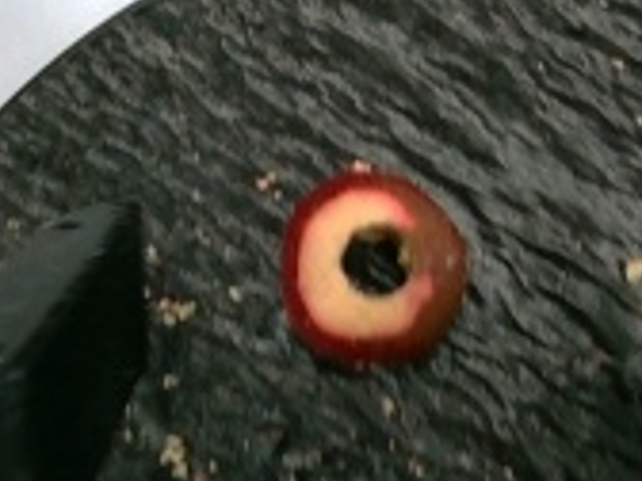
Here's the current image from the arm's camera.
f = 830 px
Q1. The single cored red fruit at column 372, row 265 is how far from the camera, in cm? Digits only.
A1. 12

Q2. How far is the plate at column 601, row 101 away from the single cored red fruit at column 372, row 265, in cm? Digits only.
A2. 5

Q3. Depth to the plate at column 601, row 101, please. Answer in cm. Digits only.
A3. 13

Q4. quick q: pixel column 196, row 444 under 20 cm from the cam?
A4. yes

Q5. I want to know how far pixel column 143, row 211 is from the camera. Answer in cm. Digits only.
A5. 14

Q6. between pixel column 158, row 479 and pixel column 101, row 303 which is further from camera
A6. pixel column 158, row 479

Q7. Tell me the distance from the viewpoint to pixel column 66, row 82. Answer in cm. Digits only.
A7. 14

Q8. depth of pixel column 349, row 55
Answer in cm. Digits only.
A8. 14

